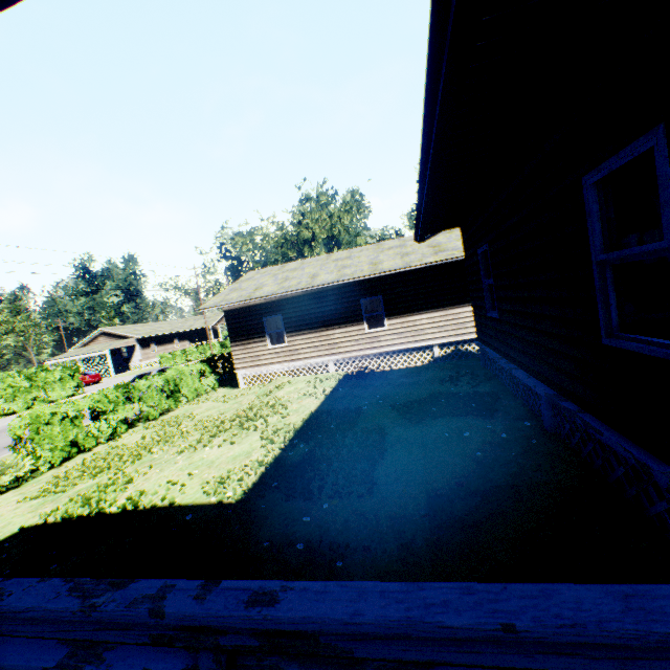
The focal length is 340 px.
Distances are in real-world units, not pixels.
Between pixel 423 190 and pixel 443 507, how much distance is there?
467 centimetres

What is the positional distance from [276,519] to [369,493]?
1.22 m

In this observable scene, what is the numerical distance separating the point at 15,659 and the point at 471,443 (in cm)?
538

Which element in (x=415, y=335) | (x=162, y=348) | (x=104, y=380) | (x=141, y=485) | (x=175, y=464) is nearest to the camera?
(x=141, y=485)

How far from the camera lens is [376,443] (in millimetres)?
5883

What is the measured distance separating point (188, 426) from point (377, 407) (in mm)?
7206

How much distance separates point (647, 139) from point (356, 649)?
331 centimetres

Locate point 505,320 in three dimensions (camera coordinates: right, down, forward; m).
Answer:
(3.39, -0.28, 6.67)

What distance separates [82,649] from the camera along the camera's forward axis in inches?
40.7

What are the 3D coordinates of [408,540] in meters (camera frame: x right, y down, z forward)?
(0.76, 2.12, 3.46)

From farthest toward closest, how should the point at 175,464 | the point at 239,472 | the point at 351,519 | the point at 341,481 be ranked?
the point at 175,464 → the point at 239,472 → the point at 341,481 → the point at 351,519

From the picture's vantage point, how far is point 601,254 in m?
3.06

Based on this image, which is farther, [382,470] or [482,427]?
[482,427]

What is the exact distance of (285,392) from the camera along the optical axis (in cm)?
1184

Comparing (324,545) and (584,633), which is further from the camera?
(324,545)

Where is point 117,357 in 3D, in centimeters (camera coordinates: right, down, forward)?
(-3076, 319, 4744)

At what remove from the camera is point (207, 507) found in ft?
15.9

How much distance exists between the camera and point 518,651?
68 cm

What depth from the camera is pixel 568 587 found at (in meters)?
0.72

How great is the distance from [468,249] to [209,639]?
9.71 m

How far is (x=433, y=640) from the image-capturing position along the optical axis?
72cm

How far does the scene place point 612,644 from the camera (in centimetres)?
63

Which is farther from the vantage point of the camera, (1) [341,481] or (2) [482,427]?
(2) [482,427]
